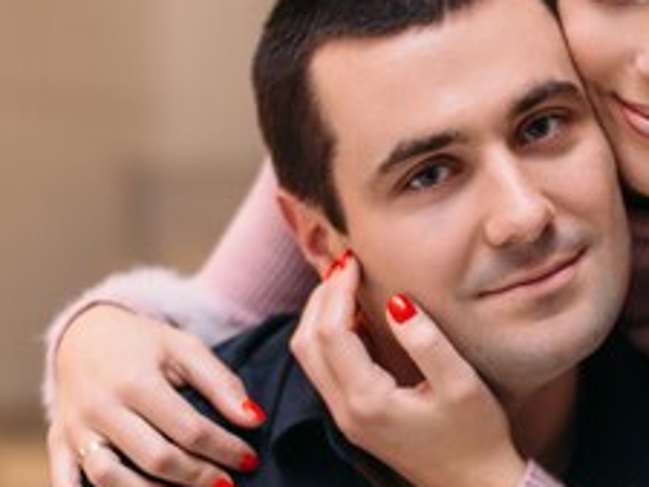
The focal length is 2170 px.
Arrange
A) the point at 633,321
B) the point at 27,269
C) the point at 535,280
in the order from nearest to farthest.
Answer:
1. the point at 535,280
2. the point at 633,321
3. the point at 27,269

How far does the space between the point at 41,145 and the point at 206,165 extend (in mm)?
590

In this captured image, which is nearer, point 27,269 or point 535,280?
point 535,280

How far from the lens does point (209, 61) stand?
7.92 m

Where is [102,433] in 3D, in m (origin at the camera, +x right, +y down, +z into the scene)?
(-0.16, 0.14, 1.59)

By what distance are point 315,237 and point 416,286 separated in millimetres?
136

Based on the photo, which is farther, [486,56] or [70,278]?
[70,278]

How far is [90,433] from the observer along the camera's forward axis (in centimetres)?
159

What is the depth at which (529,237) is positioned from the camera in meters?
1.49

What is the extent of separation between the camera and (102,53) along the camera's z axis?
8081 millimetres

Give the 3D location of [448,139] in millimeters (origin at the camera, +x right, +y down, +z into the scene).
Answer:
(86, -72, 1513)

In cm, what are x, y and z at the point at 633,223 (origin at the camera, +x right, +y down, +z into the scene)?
(25, -2, 174)

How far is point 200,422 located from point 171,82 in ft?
21.5

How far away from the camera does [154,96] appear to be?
821 centimetres

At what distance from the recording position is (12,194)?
7686mm

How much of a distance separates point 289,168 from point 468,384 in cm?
24

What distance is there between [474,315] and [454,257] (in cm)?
4

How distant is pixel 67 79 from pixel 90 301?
20.0 feet

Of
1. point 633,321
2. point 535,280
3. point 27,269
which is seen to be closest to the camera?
point 535,280

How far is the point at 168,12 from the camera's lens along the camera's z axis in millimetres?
8066

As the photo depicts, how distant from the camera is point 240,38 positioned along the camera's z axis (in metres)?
7.94

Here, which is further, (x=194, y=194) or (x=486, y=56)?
(x=194, y=194)

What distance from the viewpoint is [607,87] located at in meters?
1.63
